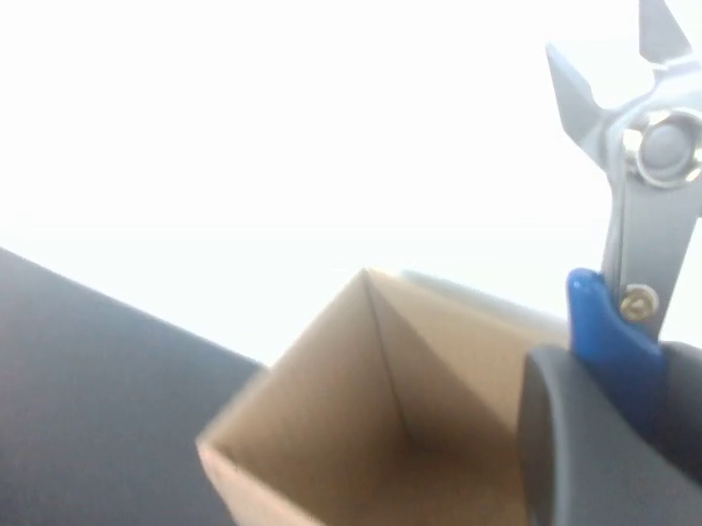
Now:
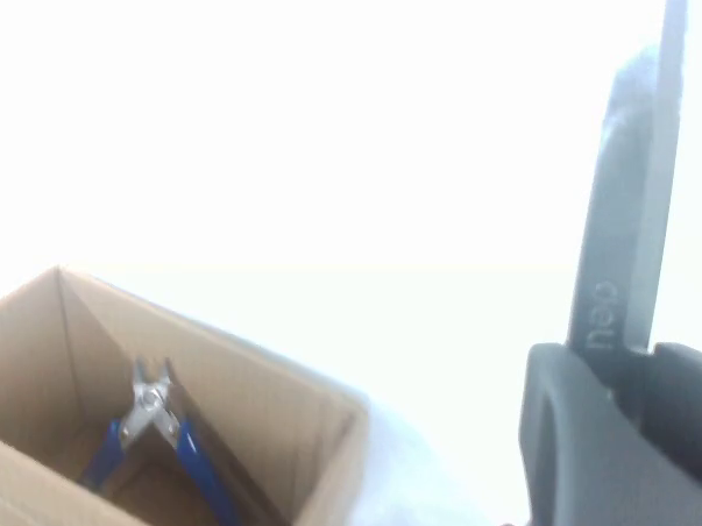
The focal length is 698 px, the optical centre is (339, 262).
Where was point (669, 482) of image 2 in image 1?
on the gripper
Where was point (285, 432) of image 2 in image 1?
out of view
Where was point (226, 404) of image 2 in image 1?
out of view
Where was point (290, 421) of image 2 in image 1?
out of view
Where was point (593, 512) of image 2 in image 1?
on the gripper
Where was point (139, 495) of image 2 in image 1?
out of view
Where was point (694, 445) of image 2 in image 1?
on the gripper
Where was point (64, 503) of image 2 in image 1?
out of view
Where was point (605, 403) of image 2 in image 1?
on the gripper
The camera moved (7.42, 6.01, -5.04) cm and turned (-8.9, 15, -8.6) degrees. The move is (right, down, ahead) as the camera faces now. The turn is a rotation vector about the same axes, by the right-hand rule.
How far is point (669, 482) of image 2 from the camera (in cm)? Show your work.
Same point in image 1: it moves with the camera, so can't triangulate
Estimated depth ~ 7.2 cm
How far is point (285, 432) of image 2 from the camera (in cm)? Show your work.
Same point in image 1: out of view, so can't triangulate
Estimated depth ~ 37.3 cm
